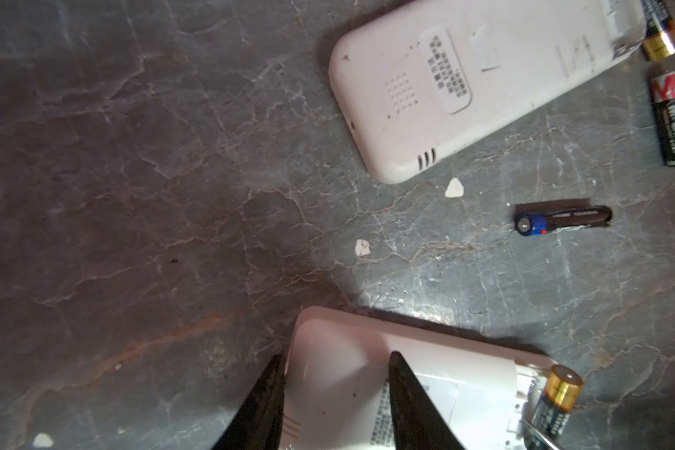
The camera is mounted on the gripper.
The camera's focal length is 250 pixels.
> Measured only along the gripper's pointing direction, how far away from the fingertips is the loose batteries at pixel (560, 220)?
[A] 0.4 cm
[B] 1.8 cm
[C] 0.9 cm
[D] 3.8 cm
[D] 3.8 cm
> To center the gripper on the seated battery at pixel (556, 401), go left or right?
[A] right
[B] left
[A] right
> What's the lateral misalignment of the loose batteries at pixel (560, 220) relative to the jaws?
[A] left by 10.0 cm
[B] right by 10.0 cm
[B] right by 10.0 cm
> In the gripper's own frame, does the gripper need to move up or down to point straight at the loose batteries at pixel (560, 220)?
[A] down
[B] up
[B] up
